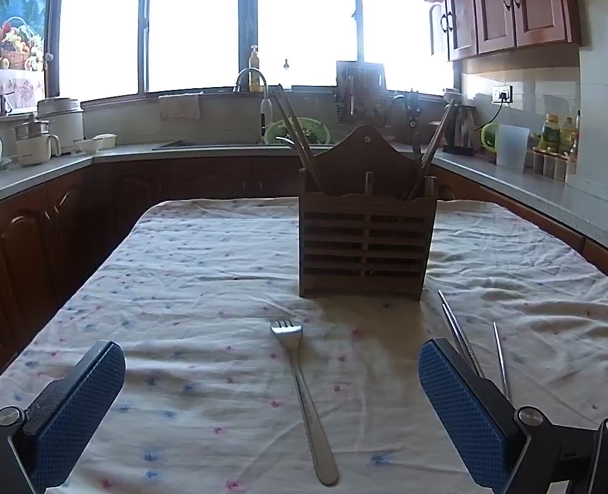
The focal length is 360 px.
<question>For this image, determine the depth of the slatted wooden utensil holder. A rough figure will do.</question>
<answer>373 mm</answer>
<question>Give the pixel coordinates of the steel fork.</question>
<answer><305, 404></answer>
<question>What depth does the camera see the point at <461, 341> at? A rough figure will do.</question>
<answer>312 mm</answer>
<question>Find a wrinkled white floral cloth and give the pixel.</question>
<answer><182, 298></answer>
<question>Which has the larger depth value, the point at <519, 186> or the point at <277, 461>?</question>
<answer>the point at <519, 186></answer>
